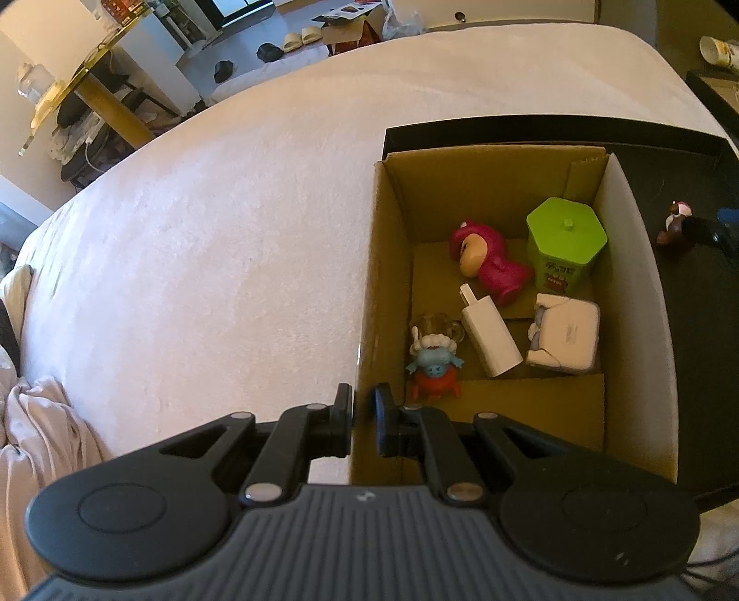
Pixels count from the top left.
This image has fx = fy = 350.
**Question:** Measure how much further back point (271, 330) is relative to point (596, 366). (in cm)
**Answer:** 10.4

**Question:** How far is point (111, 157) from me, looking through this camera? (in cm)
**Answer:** 101.9

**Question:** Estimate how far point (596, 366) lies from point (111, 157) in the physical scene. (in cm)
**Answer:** 159.8

